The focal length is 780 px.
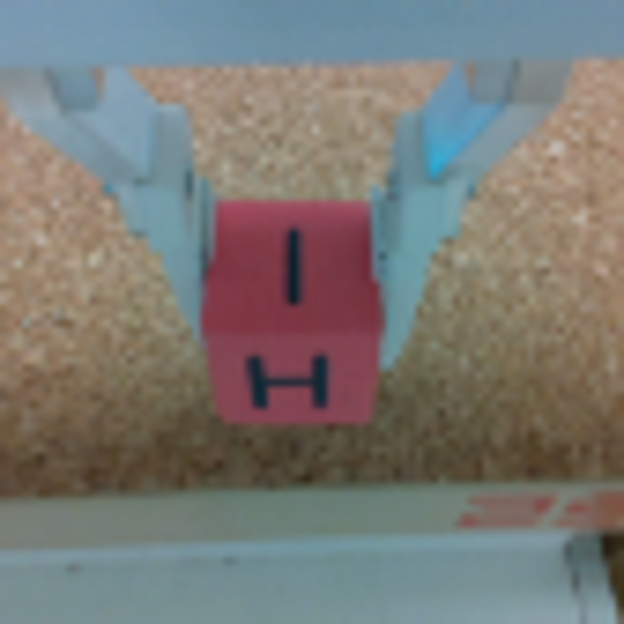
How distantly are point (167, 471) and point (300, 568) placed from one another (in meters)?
0.116

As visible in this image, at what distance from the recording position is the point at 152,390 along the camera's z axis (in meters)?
0.216

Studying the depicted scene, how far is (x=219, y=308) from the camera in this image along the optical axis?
0.170 metres

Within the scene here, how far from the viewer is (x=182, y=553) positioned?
0.971ft

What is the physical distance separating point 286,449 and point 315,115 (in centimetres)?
12.7

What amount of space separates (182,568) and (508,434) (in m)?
0.149

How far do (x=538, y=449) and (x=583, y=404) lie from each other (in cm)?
1.9

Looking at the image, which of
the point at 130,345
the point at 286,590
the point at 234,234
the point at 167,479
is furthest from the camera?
the point at 286,590

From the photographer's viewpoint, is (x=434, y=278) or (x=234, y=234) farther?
(x=434, y=278)

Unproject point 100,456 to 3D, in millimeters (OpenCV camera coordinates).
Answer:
(-57, 38, 205)

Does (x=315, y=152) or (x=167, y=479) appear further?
(x=315, y=152)

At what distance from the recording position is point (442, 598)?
29.7 centimetres

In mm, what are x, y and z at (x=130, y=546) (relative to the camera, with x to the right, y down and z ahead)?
(-58, 71, 239)

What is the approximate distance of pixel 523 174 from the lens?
0.263 meters

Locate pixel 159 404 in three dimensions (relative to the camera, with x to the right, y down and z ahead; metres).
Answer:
(-0.044, 0.025, 0.214)

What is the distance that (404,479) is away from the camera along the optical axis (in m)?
0.204

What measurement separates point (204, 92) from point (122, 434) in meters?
0.133

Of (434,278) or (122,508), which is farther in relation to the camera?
(434,278)

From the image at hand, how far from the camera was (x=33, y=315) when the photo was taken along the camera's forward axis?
0.228 m

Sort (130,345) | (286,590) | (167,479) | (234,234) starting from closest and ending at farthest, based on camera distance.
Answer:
(234,234) < (167,479) < (130,345) < (286,590)

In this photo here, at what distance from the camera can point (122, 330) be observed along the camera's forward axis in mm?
226

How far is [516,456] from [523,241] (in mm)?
74

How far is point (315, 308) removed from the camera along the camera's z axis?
17.1 cm
